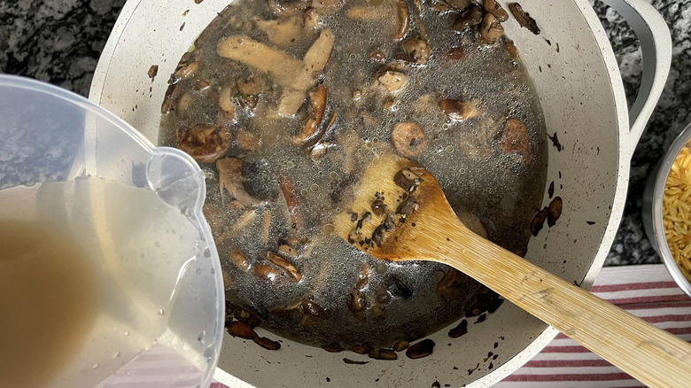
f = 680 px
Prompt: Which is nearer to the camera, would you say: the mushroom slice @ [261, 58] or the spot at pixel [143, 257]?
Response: the spot at pixel [143, 257]

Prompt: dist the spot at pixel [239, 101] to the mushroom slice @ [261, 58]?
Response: 2.8 centimeters

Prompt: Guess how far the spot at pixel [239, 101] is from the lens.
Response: 39.6 centimeters

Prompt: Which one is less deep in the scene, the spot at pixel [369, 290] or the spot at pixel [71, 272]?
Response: the spot at pixel [71, 272]

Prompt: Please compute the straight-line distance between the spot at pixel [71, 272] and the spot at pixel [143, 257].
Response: 3.1 centimeters

